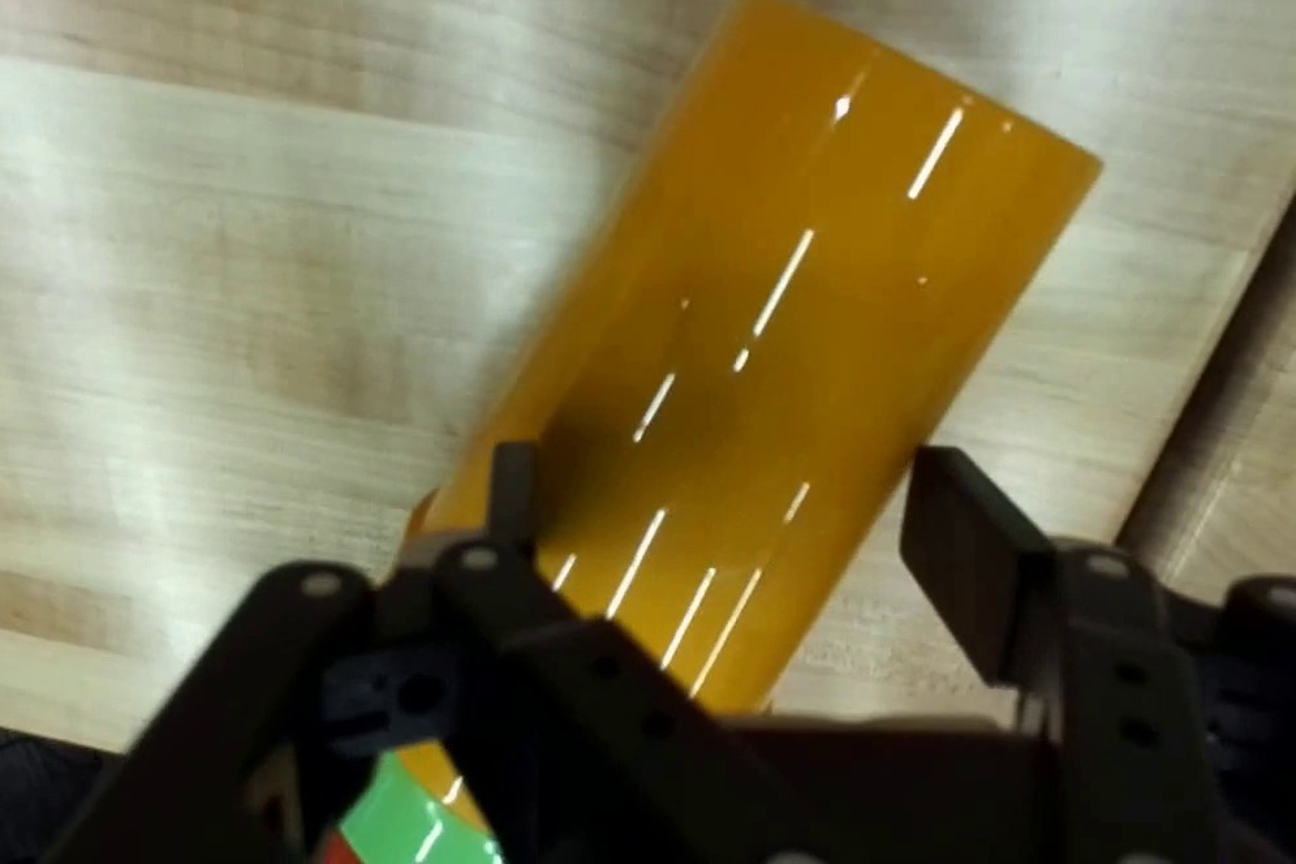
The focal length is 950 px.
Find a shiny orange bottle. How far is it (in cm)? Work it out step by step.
Position in the image: (845, 210)
Opposite edges: (596, 244), (917, 443)
Apparent size = sqrt((917 - 596)**2 + (443 - 244)**2) = 378 px
True size ~ 6.3 cm
Depth = focal length * true size / apparent size = 950 * 6.3 / 378 = 15.8 cm
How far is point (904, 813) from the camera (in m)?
0.084
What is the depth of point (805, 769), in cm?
8.9
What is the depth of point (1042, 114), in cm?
19.0
